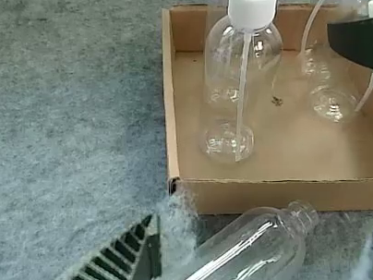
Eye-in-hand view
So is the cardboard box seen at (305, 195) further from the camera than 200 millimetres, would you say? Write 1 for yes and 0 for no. 1
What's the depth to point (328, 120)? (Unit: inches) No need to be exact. That's 12 inches.
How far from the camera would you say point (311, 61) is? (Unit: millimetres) It's about 339 millimetres away.
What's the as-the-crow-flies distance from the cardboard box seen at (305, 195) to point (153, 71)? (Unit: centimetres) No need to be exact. Around 16 centimetres, point to point.
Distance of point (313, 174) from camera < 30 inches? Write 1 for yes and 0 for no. 1
